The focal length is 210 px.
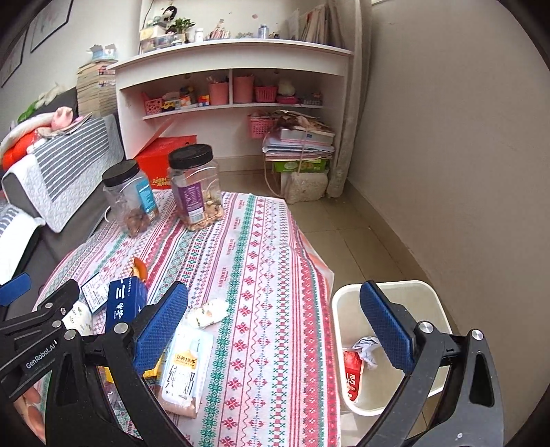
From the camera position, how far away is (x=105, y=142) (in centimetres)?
76.3

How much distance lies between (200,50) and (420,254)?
1087mm

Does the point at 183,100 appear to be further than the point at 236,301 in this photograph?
Yes

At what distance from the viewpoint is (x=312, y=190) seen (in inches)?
39.03

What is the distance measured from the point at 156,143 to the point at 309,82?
0.900 m

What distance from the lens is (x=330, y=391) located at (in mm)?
202

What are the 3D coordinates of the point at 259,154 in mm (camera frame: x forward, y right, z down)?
(1281, -100, -438)

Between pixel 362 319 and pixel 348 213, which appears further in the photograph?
pixel 348 213

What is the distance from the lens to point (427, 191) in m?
0.557

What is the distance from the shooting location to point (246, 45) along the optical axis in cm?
57.1

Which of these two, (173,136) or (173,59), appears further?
(173,136)

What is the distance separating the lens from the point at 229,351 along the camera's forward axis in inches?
9.63

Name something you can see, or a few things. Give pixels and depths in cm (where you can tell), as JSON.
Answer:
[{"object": "white bin", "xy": [426, 292], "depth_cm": 32.5}, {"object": "red packet", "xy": [352, 375], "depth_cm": 36.6}, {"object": "milk pouch", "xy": [187, 364], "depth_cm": 19.2}, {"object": "wall", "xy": [464, 154]}, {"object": "crumpled wrapper", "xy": [208, 314], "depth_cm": 26.2}]

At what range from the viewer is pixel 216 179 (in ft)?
1.358

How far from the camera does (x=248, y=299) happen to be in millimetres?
314

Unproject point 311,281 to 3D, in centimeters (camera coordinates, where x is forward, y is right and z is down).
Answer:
(35.2, 6.3, 9.7)

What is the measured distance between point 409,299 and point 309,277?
0.733 feet

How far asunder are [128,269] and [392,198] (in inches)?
34.55
